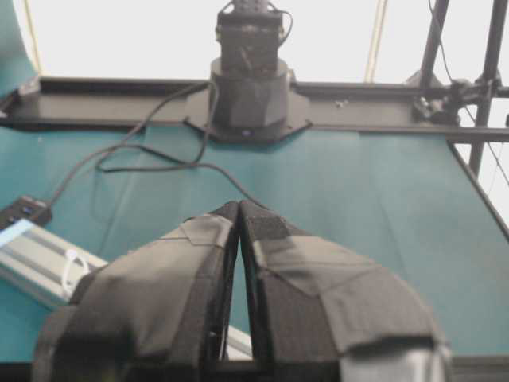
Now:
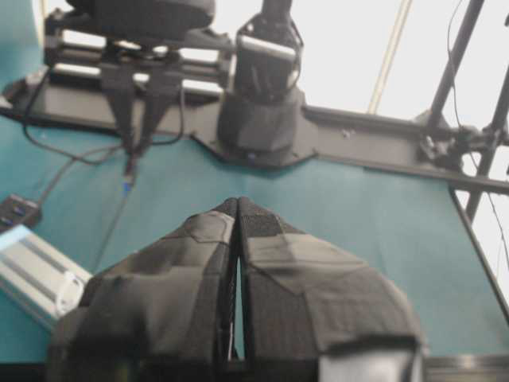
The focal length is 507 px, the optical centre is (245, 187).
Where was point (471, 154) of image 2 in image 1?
[466, 107]
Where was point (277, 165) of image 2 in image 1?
[273, 138]
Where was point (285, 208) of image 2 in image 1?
[284, 178]
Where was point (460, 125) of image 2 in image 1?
[451, 80]
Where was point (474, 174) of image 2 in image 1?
[472, 125]
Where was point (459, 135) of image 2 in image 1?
[452, 91]
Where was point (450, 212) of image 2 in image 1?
[451, 164]
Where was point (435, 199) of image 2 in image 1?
[434, 153]
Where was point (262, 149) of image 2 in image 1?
[255, 125]
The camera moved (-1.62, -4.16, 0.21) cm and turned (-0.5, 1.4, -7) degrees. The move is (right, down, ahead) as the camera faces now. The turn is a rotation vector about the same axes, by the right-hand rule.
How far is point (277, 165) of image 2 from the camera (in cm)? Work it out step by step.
Same point in image 1: (273, 138)
Lens distortion: small
Without the rotation = (273, 138) rotated by (0.5, -1.4, 7) degrees = (267, 137)
Parallax in y = 137 - 165 = -28 px
Pixels from centre = 137 - 187 = -50 px
Depth = (focal length * move down - pixels from centre * move ahead) / parallax = (507 * (-4.16) - (-50) * 0.21) / (-28) = (-2109.12 - (-10.5)) / (-28) = -2098.62 / (-28) = 75.0 cm
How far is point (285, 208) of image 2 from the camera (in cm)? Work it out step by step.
Same point in image 1: (284, 178)
Lens distortion: small
Without the rotation = (284, 178) rotated by (0.5, -1.4, 7) degrees = (273, 178)
Parallax in y = 178 - 208 = -30 px
Pixels from centre = 178 - 187 = -9 px
Depth = (focal length * move down - pixels from centre * move ahead) / parallax = (507 * (-4.16) - (-9) * 0.21) / (-30) = (-2109.12 - (-1.89)) / (-30) = -2107.23 / (-30) = 70.2 cm
